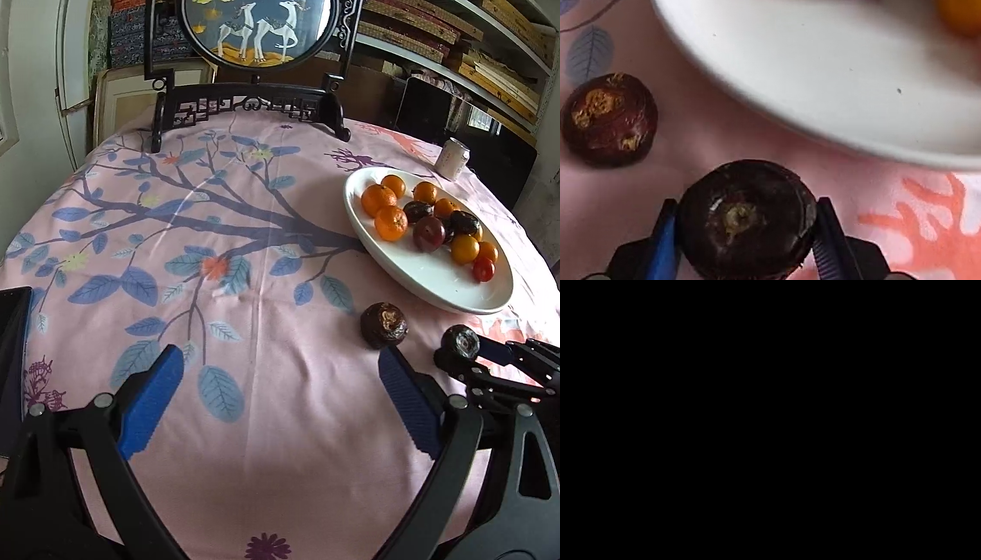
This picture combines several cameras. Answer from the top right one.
I'd like the distance from the camera to the dark brown round fruit located at 747,232.
A: 148 mm
B: 102 mm

B

Tell me if the dark brown round fruit located at 747,232 is wider than 20 mm.
A: No
B: Yes

B

distance camera the white plate located at 819,75
A: 41 mm
B: 81 mm
C: 161 mm
D: 321 mm

C

